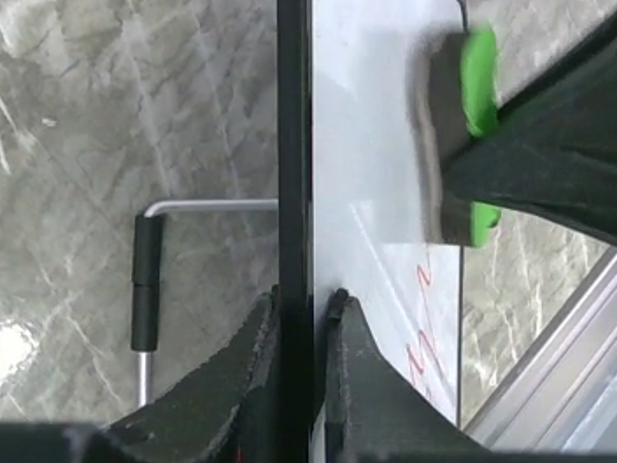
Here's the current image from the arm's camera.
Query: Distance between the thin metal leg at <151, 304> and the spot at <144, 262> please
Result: 1.7 cm or so.
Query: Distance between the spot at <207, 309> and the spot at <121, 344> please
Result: 3.7 cm or so.
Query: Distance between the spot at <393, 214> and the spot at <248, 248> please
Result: 12.3 cm or so.
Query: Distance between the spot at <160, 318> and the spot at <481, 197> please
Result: 13.6 cm or so.
